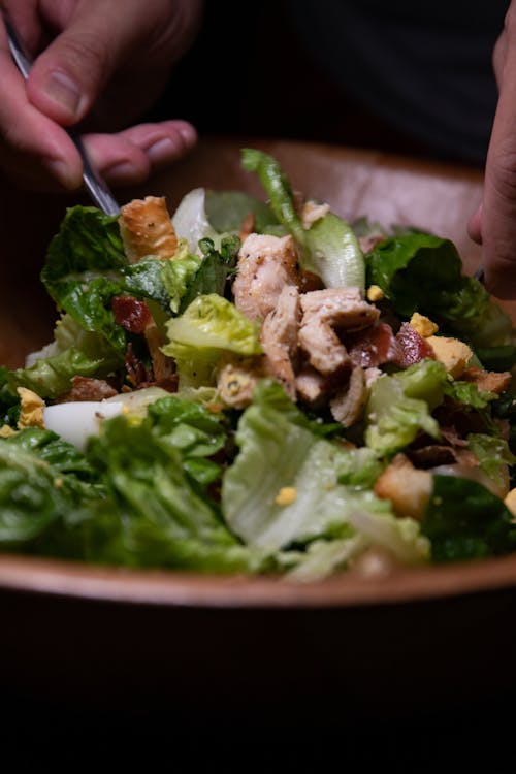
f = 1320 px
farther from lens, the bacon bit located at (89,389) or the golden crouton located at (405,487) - the bacon bit
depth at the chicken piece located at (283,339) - 455 millimeters
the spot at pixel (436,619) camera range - 344 millimeters
